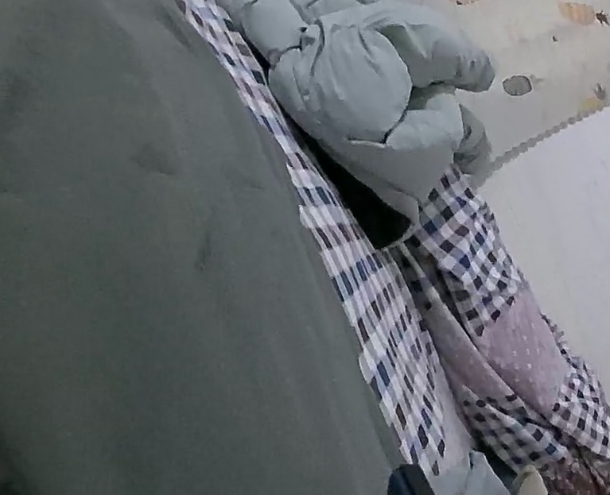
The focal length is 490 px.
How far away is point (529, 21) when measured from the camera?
1.317 metres

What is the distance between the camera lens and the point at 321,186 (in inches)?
23.81

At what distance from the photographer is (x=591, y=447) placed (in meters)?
0.895

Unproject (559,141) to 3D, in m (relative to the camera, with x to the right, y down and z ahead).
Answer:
(0.761, -0.356, 1.321)

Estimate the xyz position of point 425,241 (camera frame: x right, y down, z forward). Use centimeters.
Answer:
(23.0, -1.5, 91.8)

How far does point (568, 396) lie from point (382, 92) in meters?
0.760

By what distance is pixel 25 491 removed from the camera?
0.268ft

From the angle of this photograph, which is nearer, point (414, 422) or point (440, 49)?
point (414, 422)

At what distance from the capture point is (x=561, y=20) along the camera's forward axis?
1291mm

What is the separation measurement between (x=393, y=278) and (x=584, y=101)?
103.1cm

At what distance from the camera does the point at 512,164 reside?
1357 mm

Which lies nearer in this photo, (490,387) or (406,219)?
(406,219)

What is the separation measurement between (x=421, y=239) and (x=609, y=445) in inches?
26.01

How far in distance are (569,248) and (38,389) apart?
1505 millimetres

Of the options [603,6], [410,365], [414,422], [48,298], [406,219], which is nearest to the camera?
[48,298]

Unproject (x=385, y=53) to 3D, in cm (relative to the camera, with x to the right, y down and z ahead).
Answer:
(11.2, -27.7, 64.5)

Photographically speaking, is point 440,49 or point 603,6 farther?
point 603,6

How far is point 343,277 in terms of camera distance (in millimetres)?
474

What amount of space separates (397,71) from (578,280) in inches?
40.37

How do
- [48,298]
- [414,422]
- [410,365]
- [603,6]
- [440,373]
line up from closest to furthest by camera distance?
[48,298] < [414,422] < [410,365] < [440,373] < [603,6]

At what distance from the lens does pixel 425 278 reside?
0.920 metres

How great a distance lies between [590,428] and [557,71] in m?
1.040

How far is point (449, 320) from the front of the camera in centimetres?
91.7
